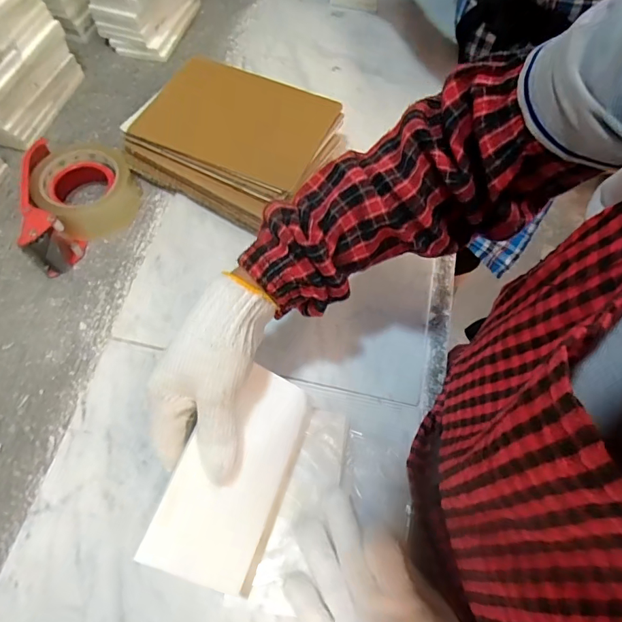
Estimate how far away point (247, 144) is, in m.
0.48
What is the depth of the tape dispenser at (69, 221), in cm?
48.3
